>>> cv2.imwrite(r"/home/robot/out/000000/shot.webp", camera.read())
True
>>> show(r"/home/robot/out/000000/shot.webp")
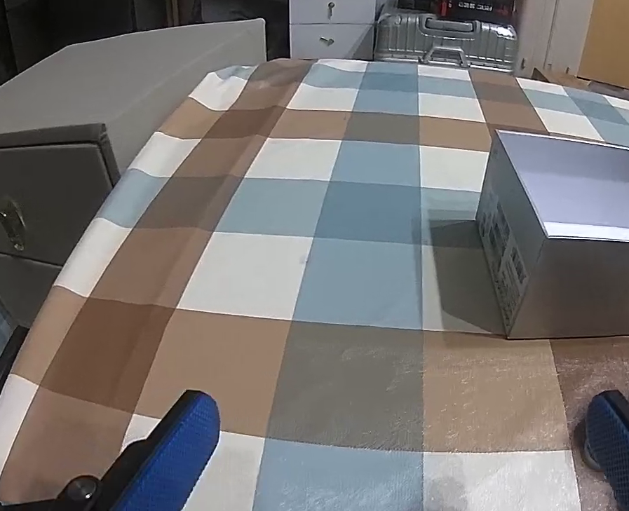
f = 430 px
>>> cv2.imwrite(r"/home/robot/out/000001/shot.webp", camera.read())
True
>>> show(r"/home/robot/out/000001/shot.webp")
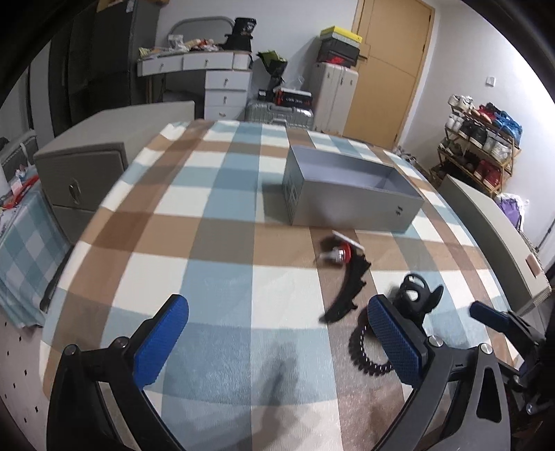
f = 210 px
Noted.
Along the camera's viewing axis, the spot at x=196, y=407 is 0.103 meters out.
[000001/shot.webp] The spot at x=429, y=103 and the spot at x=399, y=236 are 2.385 meters apart.
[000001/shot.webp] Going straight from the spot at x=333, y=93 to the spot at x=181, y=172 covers 1.555 meters.
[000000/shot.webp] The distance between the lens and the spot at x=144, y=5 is 1.577 meters.
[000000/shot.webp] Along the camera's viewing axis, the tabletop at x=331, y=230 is 0.260 meters out.
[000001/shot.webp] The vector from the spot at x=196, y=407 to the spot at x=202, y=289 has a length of 0.101 meters.
